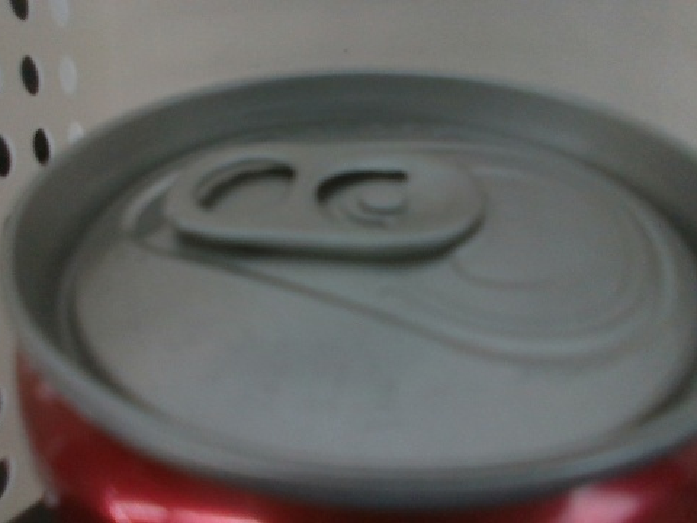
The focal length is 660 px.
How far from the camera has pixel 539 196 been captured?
0.19m

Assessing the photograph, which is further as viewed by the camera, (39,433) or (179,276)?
(179,276)

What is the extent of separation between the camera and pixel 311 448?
133 mm

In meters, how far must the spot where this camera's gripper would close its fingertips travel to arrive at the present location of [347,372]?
0.04

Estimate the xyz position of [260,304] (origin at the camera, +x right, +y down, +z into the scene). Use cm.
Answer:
(-2.3, 1.1, 17.1)

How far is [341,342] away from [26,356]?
0.232ft

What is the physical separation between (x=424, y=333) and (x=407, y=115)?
0.219ft

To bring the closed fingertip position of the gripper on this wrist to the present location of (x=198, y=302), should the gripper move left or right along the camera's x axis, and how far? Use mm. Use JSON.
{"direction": "left", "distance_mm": 41}

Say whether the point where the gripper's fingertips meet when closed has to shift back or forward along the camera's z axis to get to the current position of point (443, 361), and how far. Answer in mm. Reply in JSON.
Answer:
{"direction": "forward", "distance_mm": 44}

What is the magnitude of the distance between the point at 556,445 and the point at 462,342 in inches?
3.12

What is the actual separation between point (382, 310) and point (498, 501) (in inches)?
2.87

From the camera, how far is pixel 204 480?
107 millimetres

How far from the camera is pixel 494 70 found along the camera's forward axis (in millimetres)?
189

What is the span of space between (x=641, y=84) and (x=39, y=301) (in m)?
0.17

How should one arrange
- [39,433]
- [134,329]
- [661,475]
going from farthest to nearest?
[134,329], [39,433], [661,475]

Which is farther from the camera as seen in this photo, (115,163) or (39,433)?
(115,163)

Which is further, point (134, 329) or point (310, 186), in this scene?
point (310, 186)

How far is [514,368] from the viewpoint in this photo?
0.17 metres

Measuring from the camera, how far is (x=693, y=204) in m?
0.18

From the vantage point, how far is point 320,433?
13.7 cm

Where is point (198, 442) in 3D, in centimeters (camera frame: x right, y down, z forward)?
(-2.4, 2.8, 10.4)

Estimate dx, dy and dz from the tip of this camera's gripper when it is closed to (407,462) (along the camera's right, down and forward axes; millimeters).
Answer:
(9, 10, 15)

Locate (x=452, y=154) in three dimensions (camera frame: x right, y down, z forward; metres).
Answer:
(0.031, -0.032, 0.196)

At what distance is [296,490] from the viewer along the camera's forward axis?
0.10m

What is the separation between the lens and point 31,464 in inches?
5.43

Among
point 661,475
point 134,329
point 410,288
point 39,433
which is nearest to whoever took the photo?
point 661,475

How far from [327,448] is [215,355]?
0.124ft
